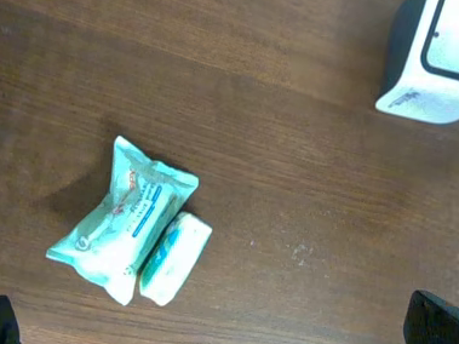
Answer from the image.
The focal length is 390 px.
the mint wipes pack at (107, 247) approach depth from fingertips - 19.1 centimeters
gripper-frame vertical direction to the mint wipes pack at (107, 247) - down
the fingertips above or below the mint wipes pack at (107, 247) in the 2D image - below
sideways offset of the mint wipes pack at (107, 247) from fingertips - 8.7 centimeters left
